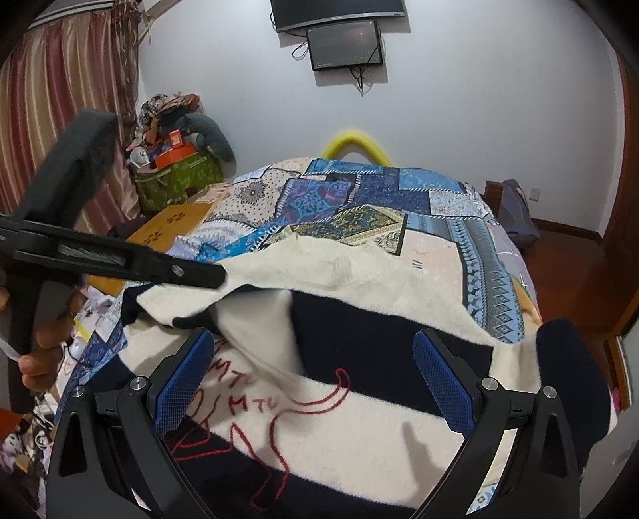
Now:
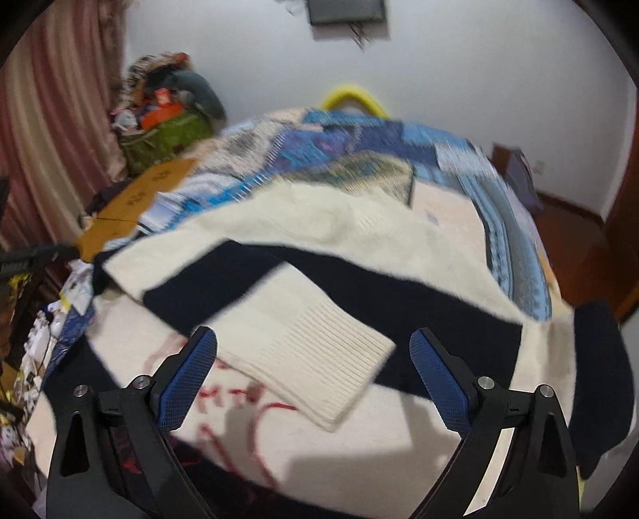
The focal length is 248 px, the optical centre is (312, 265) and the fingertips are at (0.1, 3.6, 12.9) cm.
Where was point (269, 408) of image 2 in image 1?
[285, 412]
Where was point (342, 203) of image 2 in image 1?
[340, 254]
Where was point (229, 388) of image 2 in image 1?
[254, 398]
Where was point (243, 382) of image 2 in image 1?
[264, 394]
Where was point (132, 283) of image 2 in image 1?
[164, 316]
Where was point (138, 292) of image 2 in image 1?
[170, 323]
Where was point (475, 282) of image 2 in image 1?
[450, 316]
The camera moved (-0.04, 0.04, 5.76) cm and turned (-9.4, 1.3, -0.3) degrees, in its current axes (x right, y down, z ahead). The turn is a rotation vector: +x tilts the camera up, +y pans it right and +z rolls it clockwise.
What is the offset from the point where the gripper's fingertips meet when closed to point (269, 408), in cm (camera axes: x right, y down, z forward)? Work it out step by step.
In image 1: (285, 412)
Lens distortion: too large to triangulate
Depth ≈ 13.5 cm
Right of the camera ≈ -2.7 cm
Down from the camera ≈ 9.0 cm
From the fingertips = (right, down, depth) − fingertips = (-2.7, 9.0, 13.5) − (0.1, 3.6, 12.9) = (-2.8, 5.4, 0.6) cm
Would the fingertips close on that exact spot? no
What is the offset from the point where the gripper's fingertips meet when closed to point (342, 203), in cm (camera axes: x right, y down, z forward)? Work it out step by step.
In image 1: (340, 254)
Lens distortion: too large to triangulate
Depth ≈ 25.5 cm
Right of the camera ≈ 3.2 cm
Down from the camera ≈ -6.6 cm
From the fingertips = (right, down, depth) − fingertips = (3.2, -6.6, 25.5) − (0.1, 3.6, 12.9) = (3.1, -10.2, 12.6) cm
Would the fingertips close on that exact spot? no
